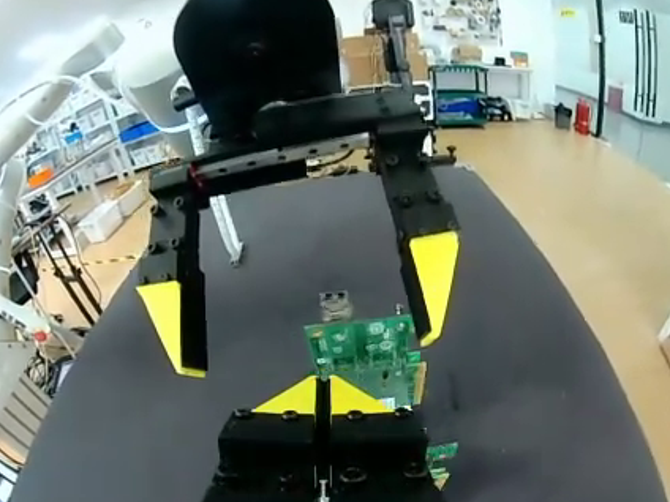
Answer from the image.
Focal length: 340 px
Query: I'm trying to figure out how much farther back the spot at 557,177 is than the spot at 215,13. Any idea?
(a) 207 cm (b) 105 cm
Result: (a)
Query: Is the spot at 184,360 more distant from the camera than 20 cm?
(a) Yes (b) No
Result: (b)
Query: is the spot at 114,32 behind the board at 361,343 depth-wise
(a) Yes (b) No
Result: (a)
Query: Does the spot at 536,70 fall at a range of less than 560 cm from the camera?
(a) No (b) Yes
Result: (b)
Query: Distance of the spot at 460,152 from camera < 130 cm?
(a) No (b) Yes
Result: (a)
Query: Now find how far the board at 361,343 is from the spot at 557,177.
(a) 271 cm (b) 127 cm (c) 578 cm
Result: (a)
